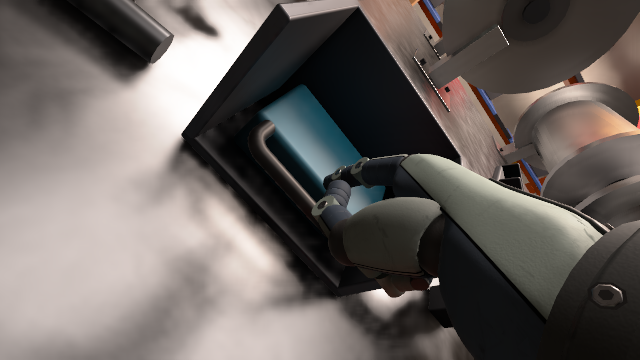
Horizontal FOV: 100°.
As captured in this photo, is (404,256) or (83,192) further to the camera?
(83,192)

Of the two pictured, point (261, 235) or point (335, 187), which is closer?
point (335, 187)

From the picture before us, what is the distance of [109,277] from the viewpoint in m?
0.146

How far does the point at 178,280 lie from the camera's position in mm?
169

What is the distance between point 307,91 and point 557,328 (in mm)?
260

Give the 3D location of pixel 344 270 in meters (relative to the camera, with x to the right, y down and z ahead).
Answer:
(0.024, 0.088, 0.262)

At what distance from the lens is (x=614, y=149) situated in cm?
103.6

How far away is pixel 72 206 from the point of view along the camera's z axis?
148mm

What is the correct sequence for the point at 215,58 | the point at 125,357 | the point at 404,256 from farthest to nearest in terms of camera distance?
the point at 215,58 > the point at 125,357 > the point at 404,256

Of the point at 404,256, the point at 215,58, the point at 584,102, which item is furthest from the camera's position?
the point at 584,102

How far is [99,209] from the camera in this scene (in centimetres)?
15.6

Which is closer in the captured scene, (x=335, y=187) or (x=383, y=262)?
(x=383, y=262)

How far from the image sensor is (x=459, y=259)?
0.206 feet

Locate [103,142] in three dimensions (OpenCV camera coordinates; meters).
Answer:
(-0.138, -0.024, 0.171)

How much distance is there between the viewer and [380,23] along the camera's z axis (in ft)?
2.892

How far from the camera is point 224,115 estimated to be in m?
0.217

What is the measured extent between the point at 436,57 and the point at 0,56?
1.751 metres

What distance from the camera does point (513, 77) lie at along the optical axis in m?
1.026

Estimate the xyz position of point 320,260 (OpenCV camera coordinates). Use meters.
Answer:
(0.000, 0.074, 0.247)

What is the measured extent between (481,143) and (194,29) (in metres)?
1.467

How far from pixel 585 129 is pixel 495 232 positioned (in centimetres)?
174.1

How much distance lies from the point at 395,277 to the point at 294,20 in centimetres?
13.6

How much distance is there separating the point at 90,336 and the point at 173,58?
0.697 feet
